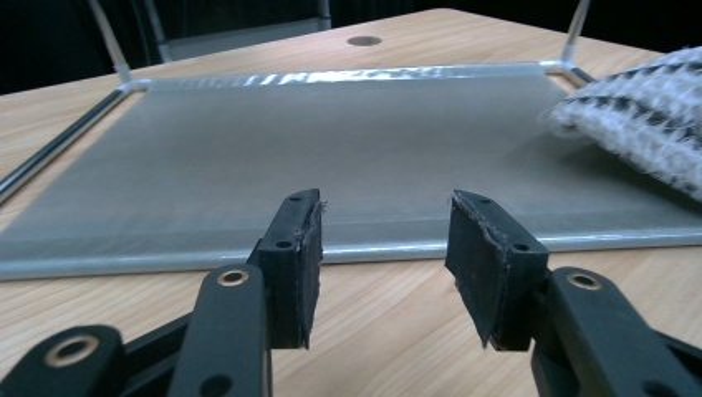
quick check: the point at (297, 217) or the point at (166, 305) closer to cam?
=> The point at (297, 217).
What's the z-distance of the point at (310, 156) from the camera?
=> Around 10.9 in.
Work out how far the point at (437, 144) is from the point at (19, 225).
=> Around 11.4 in.
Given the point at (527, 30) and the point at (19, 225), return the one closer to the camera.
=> The point at (19, 225).
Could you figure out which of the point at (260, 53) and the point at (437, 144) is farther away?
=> The point at (260, 53).
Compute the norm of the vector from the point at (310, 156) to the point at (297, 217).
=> Around 7.7 in.
